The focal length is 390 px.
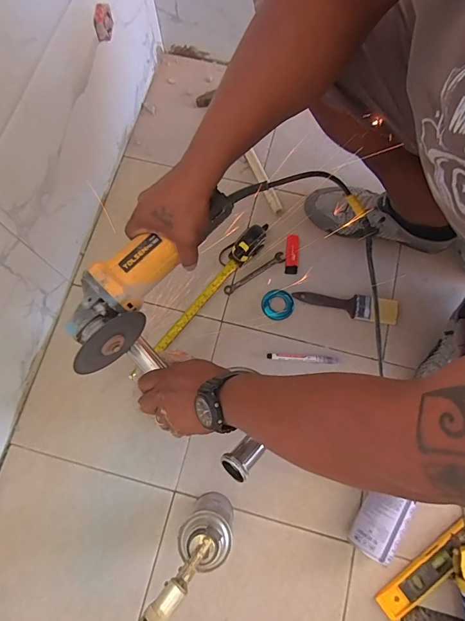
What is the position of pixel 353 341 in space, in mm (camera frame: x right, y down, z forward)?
(222, 56, 708)

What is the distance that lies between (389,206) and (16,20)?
601mm

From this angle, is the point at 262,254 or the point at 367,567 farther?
the point at 262,254

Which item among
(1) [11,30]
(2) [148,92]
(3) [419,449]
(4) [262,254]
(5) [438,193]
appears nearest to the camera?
(3) [419,449]

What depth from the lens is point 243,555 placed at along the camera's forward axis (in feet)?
2.02

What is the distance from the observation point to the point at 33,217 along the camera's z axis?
600 mm

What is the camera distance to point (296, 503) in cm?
63.9

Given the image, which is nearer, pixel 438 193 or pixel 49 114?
pixel 438 193

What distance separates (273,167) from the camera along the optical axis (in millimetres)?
803

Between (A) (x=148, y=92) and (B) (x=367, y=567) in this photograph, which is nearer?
(B) (x=367, y=567)

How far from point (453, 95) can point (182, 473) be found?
2.042ft

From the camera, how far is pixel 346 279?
74.7 cm

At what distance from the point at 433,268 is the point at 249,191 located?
443 millimetres

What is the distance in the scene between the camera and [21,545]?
61.9 centimetres

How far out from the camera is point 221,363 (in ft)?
2.31

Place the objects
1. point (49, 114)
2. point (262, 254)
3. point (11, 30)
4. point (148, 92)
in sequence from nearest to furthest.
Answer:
point (11, 30), point (49, 114), point (262, 254), point (148, 92)

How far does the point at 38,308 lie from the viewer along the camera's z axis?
66.5cm

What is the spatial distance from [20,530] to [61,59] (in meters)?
0.74

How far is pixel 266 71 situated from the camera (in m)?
0.37

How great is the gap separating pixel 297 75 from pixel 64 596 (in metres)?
0.77

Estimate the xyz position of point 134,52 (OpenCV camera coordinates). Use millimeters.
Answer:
(-198, -522, 783)

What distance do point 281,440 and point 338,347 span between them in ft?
1.36

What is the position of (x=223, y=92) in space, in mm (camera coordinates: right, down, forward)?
(-9, -221, 392)
